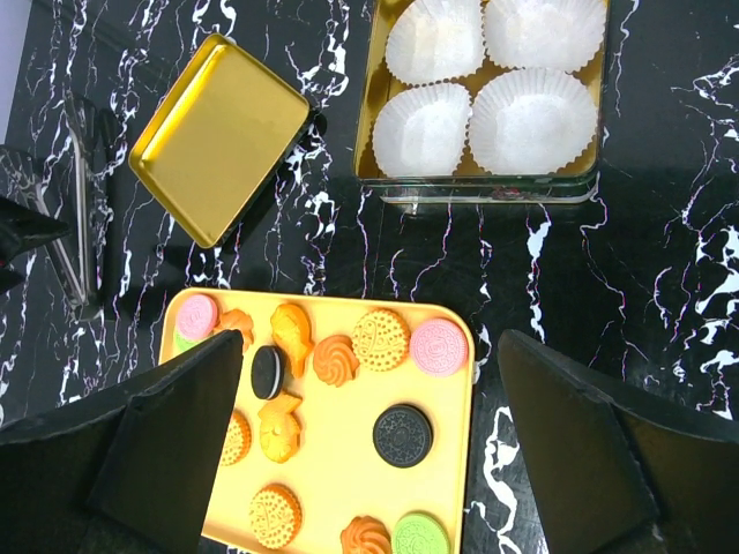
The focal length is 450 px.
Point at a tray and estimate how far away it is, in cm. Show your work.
Position in the image: (222, 132)
Endpoints: (165, 207), (266, 68)
Size in pixels = sqrt((266 - 165)^2 + (207 - 68)^2) = 172 px
Actual size: about 17.8 cm
Distance = focal length * actual size / size in pixels = 450 * 17.8 / 172 = 46.6 cm
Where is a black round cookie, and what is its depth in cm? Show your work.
Position in the image: (401, 433)
Endpoints: (381, 414), (424, 458)
Size in pixels = sqrt((424 - 381)^2 + (458 - 414)^2) = 62 px
Actual size: about 4.5 cm
Distance = focal length * actual size / size in pixels = 450 * 4.5 / 62 = 32.7 cm
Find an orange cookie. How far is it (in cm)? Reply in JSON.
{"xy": [275, 514], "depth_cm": 37.3}
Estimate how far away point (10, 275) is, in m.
0.477
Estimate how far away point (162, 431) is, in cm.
9.4
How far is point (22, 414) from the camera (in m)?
0.539
